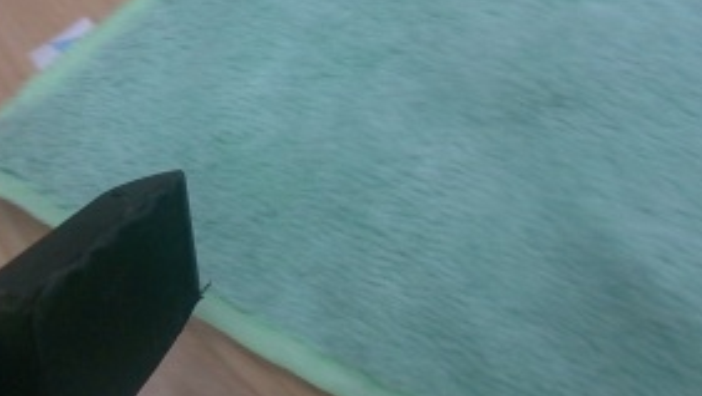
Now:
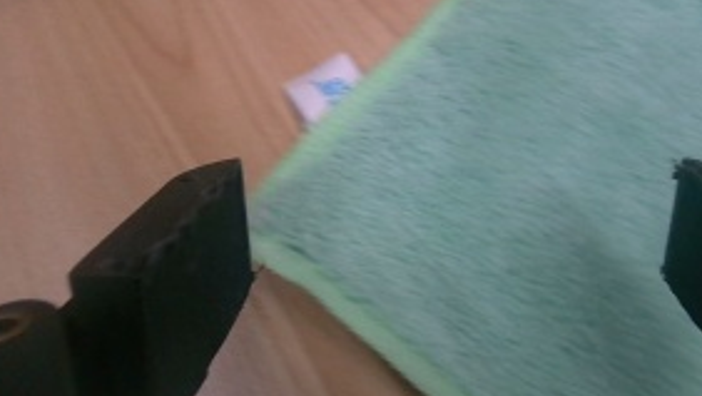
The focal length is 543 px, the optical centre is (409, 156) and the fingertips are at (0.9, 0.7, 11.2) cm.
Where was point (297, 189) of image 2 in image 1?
[13, 124]
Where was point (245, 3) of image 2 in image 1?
out of view
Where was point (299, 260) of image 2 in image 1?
[10, 179]
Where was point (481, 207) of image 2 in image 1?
[189, 119]
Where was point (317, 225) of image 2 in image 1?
[32, 151]
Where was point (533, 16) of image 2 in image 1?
out of view
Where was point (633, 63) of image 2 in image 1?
out of view
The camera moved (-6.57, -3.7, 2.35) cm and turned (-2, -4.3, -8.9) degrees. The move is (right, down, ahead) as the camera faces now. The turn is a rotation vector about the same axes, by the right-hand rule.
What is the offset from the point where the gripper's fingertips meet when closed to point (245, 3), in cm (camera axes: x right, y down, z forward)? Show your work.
Same point in image 1: out of view, so can't triangulate
Depth ≈ 16.9 cm
Right of the camera = (x - centre x) * depth / focal length = (245 - 409) * 16.9 / 543 = -5.1 cm
Down from the camera = (y - centre y) * depth / focal length = (3 - 156) * 16.9 / 543 = -4.8 cm
Offset = (right, down, depth) - fingertips = (-5.1, -4.8, 16.9) - (0.9, 0.7, 11.2) = (-6.0, -5.5, 5.7) cm
Between the fingers? no
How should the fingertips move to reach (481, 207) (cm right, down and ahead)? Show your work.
Same point in image 1: (189, 119)
Lens distortion: small
With the camera's turn undone = (189, 119) rotated by (2, 4.3, 8.9) degrees = (244, 71)
Disparity in x = 244 - 481 = -237 px
Pixels from centre = 244 - 409 = -165 px
Depth = (focal length * move right - pixels from centre * move ahead) / disparity = (543 * (-6.57) - (-165) * 2.35) / (-237) = (-3567.51 - (-387.75)) / (-237) = -3179.76 / (-237) = 13.4 cm
Right of the camera = (x - centre x) * depth / focal length = (481 - 409) * 13.4 / 543 = 1.8 cm
Down from the camera = (y - centre y) * depth / focal length = (207 - 156) * 13.4 / 543 = 1.3 cm
Offset = (right, down, depth) - fingertips = (1.8, 1.3, 13.4) - (0.9, 0.7, 11.2) = (0.9, 0.6, 2.2) cm
Between the fingers? no
